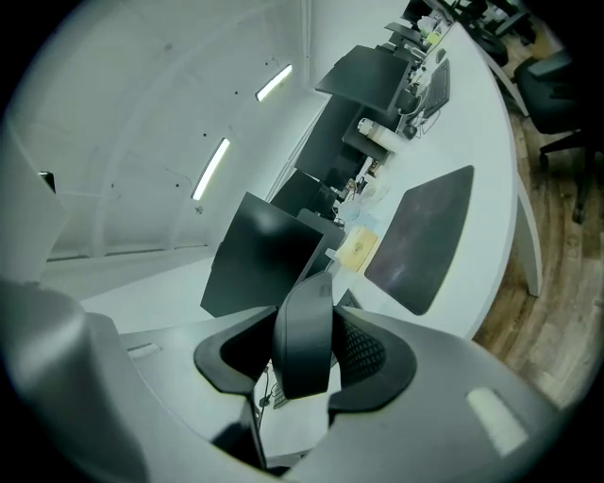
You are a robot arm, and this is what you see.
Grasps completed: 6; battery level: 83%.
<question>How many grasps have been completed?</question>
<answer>Six grasps have been completed.</answer>
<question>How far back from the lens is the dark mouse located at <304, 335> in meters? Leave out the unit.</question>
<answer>0.08</answer>
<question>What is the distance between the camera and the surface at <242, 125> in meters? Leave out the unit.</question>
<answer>2.62</answer>
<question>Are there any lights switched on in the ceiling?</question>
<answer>Yes, elongated ceiling lights are switched on.</answer>
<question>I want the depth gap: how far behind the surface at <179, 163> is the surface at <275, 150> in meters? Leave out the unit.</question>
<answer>1.35</answer>
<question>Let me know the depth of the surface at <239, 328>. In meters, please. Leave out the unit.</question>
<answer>0.06</answer>
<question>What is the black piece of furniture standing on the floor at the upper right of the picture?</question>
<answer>It is an office chair.</answer>
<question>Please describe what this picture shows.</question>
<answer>The picture shows a tilted wide-angle view of an office, in which a gripper holds a dark object near a long white desk bearing monitors, a dark mat and other items.</answer>
